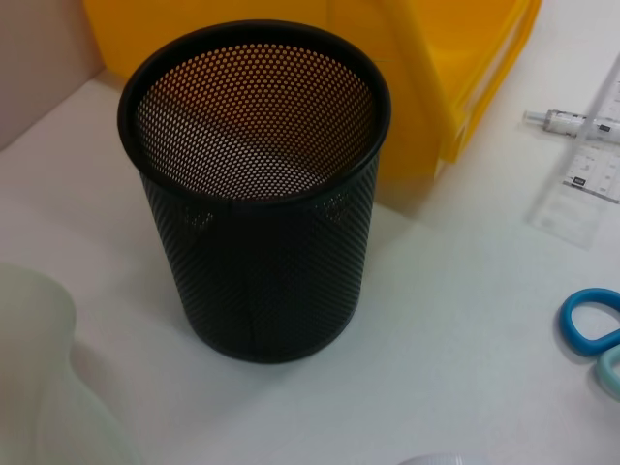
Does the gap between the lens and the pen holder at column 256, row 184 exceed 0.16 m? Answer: yep
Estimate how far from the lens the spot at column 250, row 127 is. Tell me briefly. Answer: Around 0.237 m.
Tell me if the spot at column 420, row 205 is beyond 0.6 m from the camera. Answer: nope
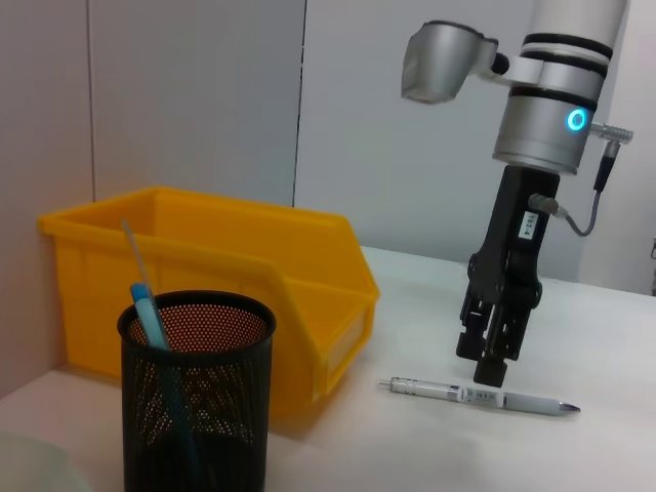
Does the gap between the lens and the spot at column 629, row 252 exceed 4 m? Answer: nope
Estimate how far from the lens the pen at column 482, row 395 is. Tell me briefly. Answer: Around 0.472 m.
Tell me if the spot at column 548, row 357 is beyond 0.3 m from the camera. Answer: yep
